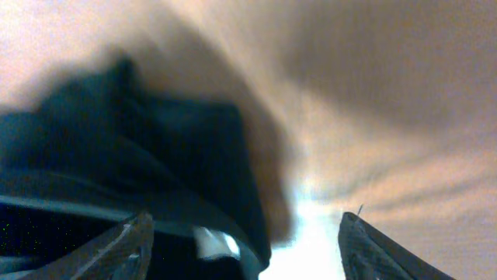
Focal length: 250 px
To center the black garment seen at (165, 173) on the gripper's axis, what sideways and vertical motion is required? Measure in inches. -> Move the gripper 3 in left and 2 in down.
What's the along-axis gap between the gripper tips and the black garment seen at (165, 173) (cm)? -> 11 cm more.
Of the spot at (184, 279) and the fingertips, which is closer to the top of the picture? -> The fingertips are nearer the top of the picture than the spot at (184, 279).
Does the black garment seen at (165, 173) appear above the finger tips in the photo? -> Yes.
